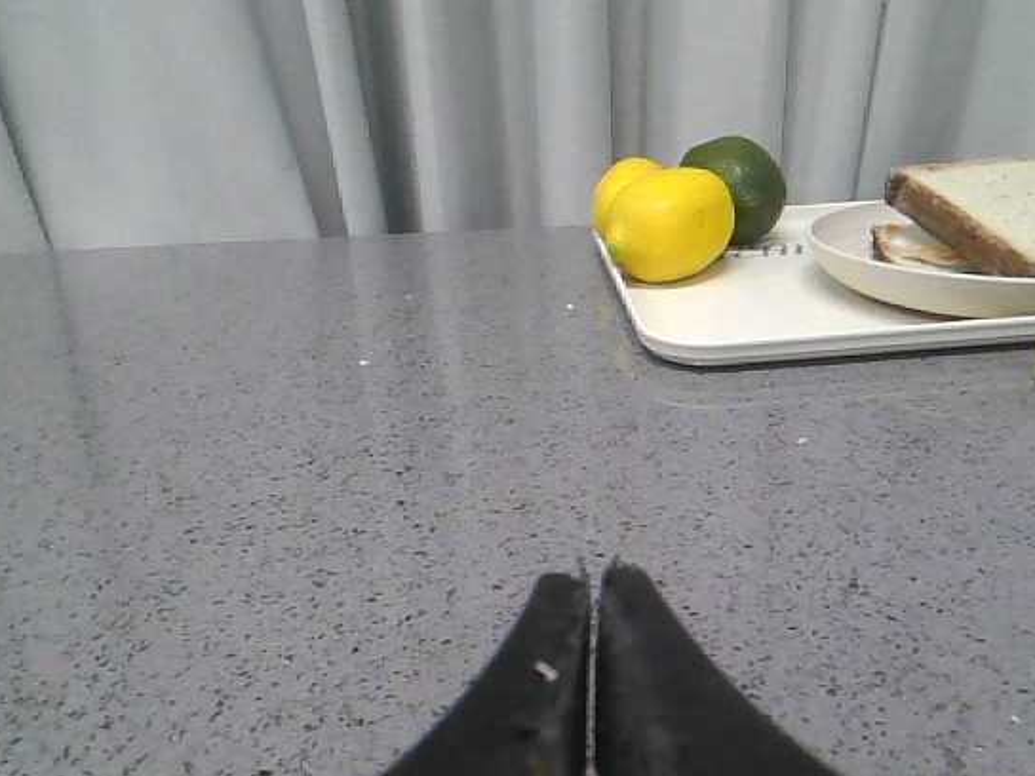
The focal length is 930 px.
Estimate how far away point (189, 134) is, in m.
0.647
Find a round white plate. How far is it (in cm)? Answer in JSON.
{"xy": [956, 299], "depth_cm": 43.2}
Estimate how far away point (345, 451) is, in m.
0.356
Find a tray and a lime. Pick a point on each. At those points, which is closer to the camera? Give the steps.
Tray: pixel (765, 303), depth ≈ 49.5 cm
Lime: pixel (752, 175), depth ≈ 57.1 cm
Compare the depths: 49.5 < 57.1
Answer: tray
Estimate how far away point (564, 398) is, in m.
0.394
